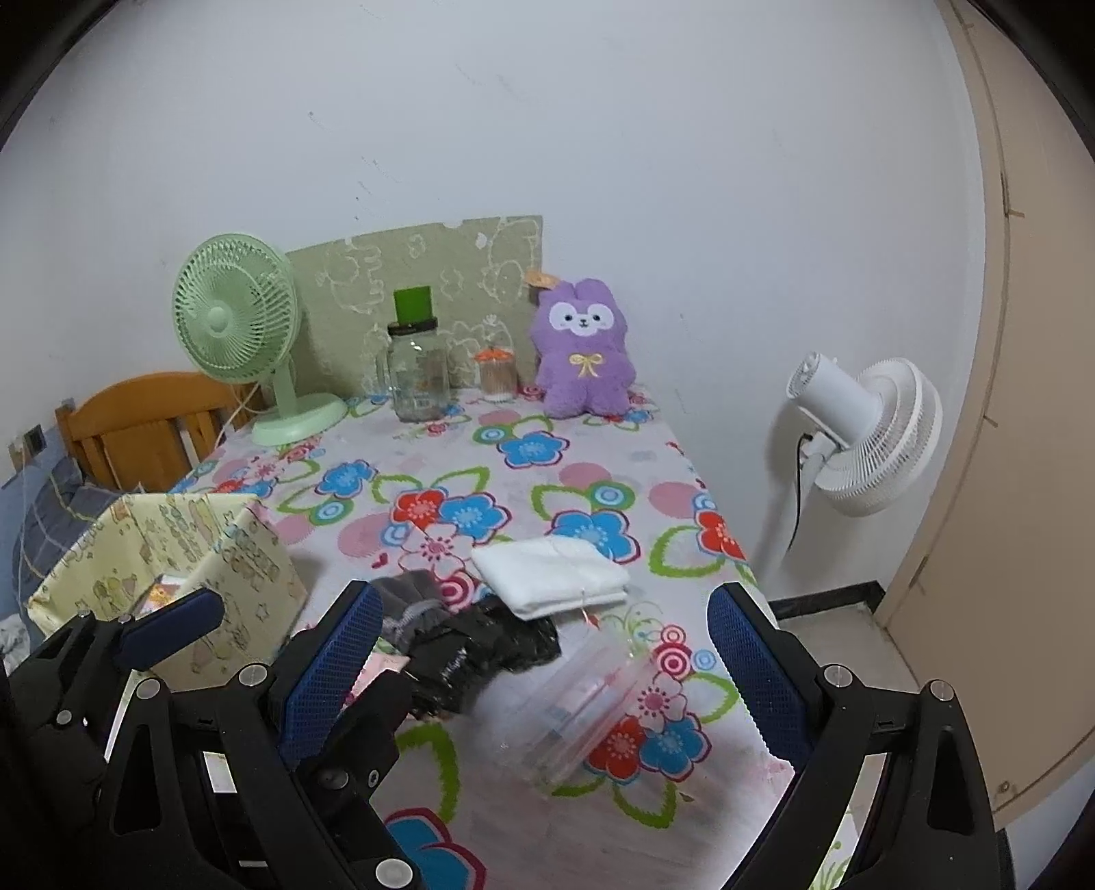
<question>If a robot asked for the leftmost of the purple plush toy and the white floor fan picked the purple plush toy, did it make a mistake?</question>
<answer>no</answer>
<question>After a left-right flip of the image, is the white floor fan to the left or right of the purple plush toy?</question>
<answer>left</answer>
<question>Would a computed width ratio of the white cloth @ column 541, row 576 over the purple plush toy above one be a mistake?</question>
<answer>yes</answer>
<question>Shooting from very close at one fixed distance, which of the white cloth @ column 541, row 576 or the purple plush toy would need fewer photos stitched together to cover all of it?</question>
<answer>the white cloth</answer>
